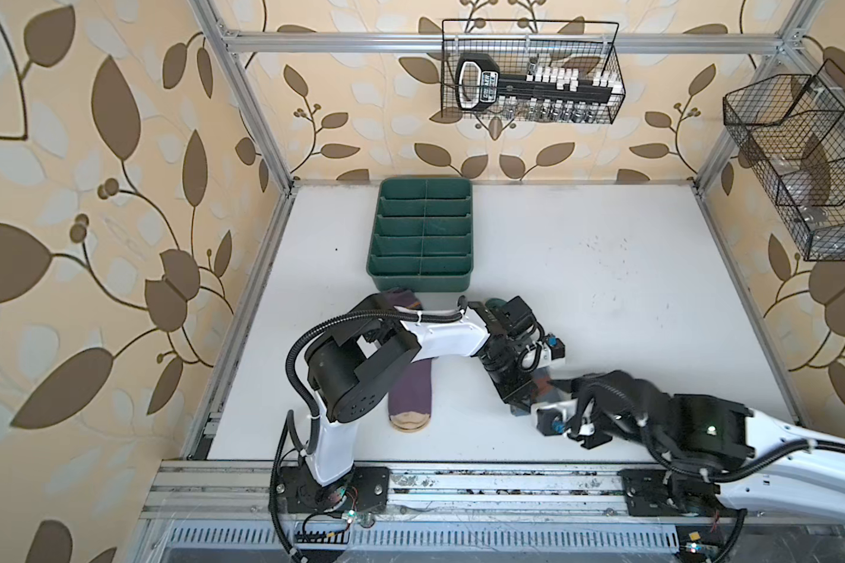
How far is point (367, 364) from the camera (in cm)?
49.3
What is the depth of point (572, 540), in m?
0.710
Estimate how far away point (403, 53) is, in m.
0.966
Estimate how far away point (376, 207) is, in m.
1.069
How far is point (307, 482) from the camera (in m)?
0.650
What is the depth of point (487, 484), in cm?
76.4
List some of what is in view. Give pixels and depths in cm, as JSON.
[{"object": "black socket set tool", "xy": [480, 85], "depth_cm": 85.2}]
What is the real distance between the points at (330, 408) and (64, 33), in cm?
63.0
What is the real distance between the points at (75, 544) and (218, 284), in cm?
47.2
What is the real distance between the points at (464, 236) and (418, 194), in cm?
19.0
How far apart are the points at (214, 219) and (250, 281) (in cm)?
20.6
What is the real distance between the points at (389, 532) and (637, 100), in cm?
102.8
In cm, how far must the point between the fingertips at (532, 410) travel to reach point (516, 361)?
12.2
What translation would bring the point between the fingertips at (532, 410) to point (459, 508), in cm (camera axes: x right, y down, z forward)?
-13.8, 12.7, -9.1
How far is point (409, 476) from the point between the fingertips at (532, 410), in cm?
25.2
